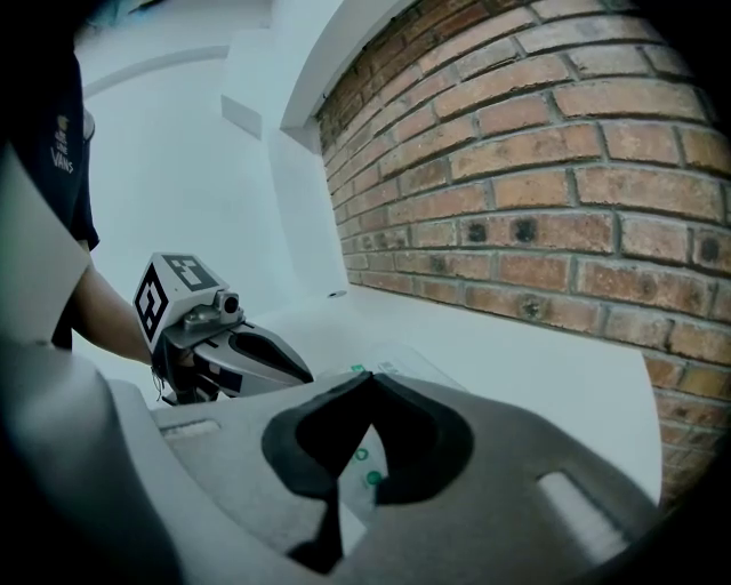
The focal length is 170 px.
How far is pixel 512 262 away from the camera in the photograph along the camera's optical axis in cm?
22.7

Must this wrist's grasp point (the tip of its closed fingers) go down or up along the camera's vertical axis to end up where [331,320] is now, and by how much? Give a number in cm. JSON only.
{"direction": "down", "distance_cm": 2.9}

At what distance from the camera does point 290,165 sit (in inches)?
21.17

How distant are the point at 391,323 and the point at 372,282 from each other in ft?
0.80

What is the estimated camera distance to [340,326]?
37.6cm

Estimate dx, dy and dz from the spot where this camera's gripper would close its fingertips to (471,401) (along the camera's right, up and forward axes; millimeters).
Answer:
(51, 3, -46)

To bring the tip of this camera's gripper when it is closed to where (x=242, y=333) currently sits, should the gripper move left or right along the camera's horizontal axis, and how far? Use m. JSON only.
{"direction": "left", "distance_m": 0.127}

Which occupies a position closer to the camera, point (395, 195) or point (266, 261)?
point (395, 195)

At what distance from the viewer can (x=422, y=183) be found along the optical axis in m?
0.31

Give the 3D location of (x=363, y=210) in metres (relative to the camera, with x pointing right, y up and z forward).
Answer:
(-0.017, 0.229, 0.490)

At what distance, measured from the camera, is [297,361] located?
0.16 metres

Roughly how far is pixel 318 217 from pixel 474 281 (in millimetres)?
574

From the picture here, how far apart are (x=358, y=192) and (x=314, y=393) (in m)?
0.53

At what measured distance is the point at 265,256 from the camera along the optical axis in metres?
0.56

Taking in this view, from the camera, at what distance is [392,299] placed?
1.496 feet

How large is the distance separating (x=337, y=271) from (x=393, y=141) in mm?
490

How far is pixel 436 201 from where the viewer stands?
0.993ft

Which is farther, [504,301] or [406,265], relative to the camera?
[406,265]

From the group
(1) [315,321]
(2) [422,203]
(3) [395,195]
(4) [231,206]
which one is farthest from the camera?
(4) [231,206]

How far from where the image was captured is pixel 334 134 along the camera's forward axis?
0.48m

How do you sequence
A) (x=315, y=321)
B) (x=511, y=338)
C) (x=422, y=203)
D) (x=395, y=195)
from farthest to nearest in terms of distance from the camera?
1. (x=315, y=321)
2. (x=395, y=195)
3. (x=422, y=203)
4. (x=511, y=338)

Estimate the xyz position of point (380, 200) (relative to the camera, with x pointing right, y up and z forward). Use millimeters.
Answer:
(30, 226, 420)

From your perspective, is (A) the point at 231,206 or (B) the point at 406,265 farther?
(A) the point at 231,206

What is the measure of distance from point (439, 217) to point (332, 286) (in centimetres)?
49.2

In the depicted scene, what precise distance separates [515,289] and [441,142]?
0.29 m

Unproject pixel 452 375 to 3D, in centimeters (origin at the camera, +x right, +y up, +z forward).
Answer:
(10.6, -11.2, 19.2)

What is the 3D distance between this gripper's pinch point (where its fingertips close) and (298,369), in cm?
7.6
